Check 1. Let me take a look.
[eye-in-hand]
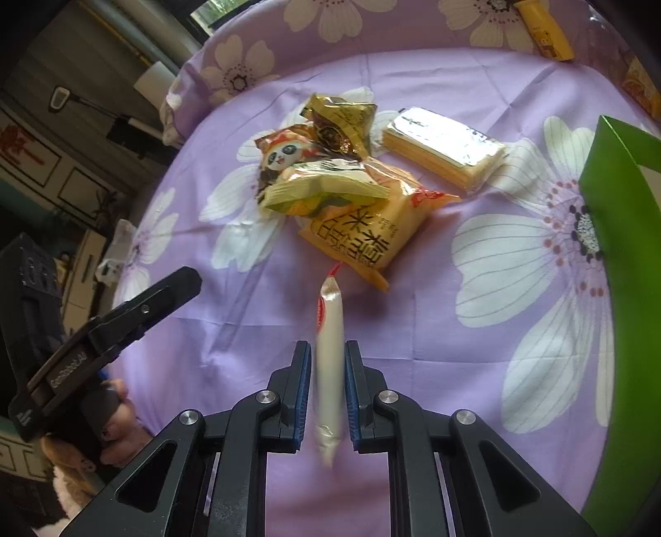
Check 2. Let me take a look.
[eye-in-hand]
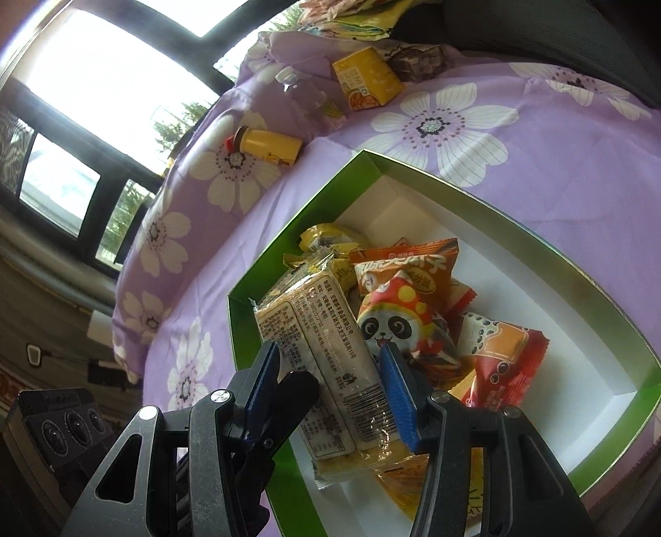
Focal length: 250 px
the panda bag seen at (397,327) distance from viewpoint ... 0.143 metres
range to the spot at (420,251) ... 0.162 metres
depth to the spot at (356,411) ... 0.104 metres
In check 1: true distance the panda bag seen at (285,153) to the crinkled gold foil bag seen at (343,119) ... 0.061 metres
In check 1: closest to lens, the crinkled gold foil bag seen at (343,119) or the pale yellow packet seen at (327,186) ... the pale yellow packet
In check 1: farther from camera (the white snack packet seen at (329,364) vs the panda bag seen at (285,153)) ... the panda bag
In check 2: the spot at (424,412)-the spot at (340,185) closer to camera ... the spot at (424,412)
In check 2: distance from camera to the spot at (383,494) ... 0.132 metres
